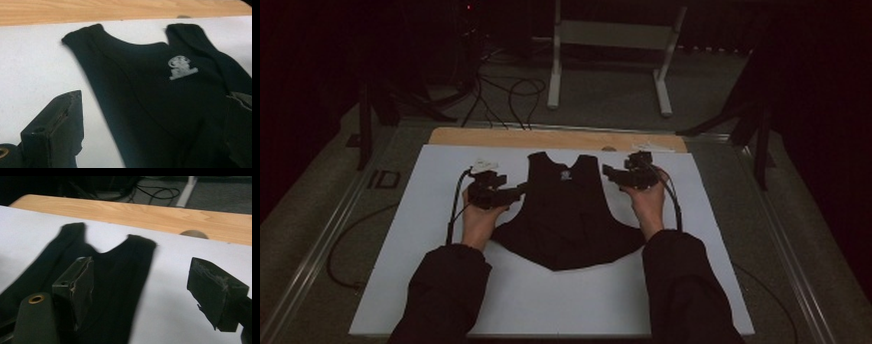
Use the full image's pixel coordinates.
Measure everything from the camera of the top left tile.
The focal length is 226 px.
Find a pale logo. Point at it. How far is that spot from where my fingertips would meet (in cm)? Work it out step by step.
Where the fingertips would meet: pixel (152, 114), depth ≈ 11.4 cm
Pale logo: pixel (183, 67), depth ≈ 24.9 cm
Ahead = object depth - fingertip depth = 24.9 - 11.4 = 13.5 cm
Right of the fingertips ≈ 4.5 cm
Down from the fingertips ≈ -4.3 cm
Straight-line distance = √(ahead² + right² + down²) = √(13.5² + 4.5² + (-4.3)²) = 14.9 cm
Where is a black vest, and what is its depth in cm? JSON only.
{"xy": [158, 110], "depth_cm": 21.3}
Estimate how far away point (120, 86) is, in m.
0.216
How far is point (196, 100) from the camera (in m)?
0.236
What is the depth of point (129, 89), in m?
0.217
